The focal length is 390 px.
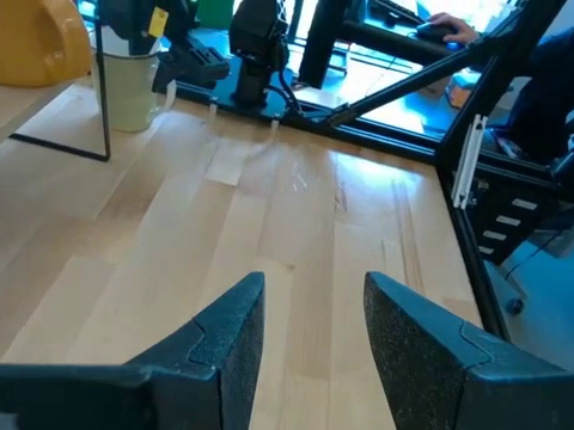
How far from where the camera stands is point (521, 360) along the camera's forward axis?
0.061 m

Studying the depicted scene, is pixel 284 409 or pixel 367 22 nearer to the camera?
pixel 284 409

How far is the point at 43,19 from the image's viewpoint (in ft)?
1.022

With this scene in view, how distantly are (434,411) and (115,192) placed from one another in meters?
0.481

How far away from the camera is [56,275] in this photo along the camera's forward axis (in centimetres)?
38.1

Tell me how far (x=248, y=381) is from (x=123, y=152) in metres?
0.525

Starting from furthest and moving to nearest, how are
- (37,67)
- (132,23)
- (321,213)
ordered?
(321,213) → (132,23) → (37,67)

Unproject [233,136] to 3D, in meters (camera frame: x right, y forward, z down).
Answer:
(-0.087, 0.632, -0.128)

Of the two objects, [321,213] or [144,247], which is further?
[321,213]

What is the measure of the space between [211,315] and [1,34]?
14.00 inches

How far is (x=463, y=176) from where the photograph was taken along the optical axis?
2.109 feet

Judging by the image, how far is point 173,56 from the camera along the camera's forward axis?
0.448 m

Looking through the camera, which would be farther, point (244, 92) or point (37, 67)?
point (244, 92)

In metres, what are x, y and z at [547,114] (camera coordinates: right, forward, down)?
(0.855, 1.286, -0.332)

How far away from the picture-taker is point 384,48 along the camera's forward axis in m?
1.042

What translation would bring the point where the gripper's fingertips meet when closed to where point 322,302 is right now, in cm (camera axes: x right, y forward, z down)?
(3.2, 32.7, 7.9)

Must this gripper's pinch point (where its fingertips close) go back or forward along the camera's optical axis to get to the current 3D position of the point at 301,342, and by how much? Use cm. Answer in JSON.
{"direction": "forward", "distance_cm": 28.6}

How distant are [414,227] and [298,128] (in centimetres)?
26.9

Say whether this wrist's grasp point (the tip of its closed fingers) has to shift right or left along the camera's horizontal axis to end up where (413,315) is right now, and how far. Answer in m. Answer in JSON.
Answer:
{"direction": "right", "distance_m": 0.018}

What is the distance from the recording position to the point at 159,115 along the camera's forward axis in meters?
0.624

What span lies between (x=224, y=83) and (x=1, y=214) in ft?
1.361

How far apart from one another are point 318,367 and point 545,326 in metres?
1.715

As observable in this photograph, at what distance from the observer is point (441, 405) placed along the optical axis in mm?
66

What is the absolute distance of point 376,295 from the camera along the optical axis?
0.095 metres

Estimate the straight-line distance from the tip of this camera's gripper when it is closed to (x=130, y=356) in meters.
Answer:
0.297

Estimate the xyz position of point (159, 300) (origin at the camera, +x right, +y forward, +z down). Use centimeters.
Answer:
(-13.0, 39.0, 8.7)

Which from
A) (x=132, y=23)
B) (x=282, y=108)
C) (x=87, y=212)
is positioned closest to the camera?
(x=132, y=23)
